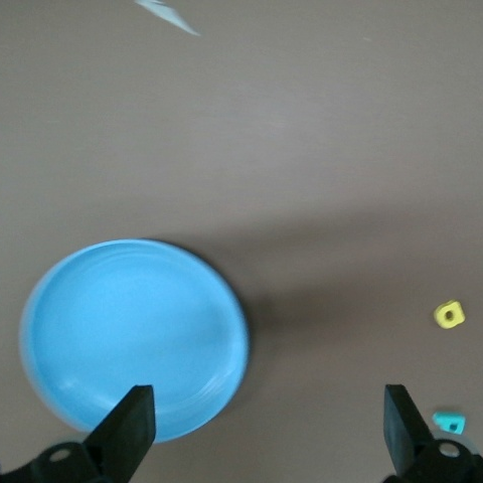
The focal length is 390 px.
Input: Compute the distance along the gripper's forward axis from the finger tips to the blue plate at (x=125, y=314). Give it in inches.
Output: 8.0 in along the approach axis.
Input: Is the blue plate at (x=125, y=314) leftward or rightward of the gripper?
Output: That's left.
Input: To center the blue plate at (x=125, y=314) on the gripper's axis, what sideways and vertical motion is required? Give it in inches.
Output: It's 6.0 in to the left and 0.8 in down.
